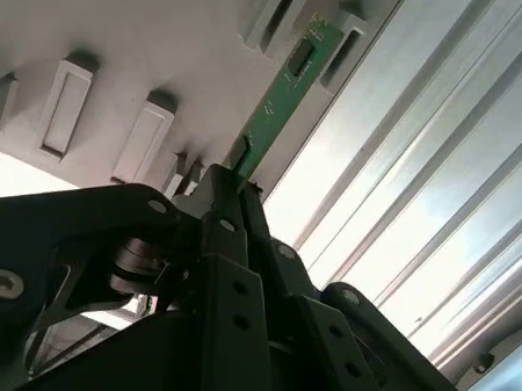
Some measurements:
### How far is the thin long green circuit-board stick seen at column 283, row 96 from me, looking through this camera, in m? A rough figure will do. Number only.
0.16

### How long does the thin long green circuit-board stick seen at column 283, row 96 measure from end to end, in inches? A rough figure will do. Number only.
2

